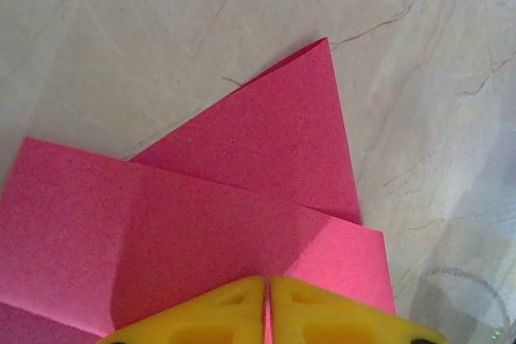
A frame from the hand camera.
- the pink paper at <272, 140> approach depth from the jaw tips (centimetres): 0.9
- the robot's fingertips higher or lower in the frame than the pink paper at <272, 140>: lower
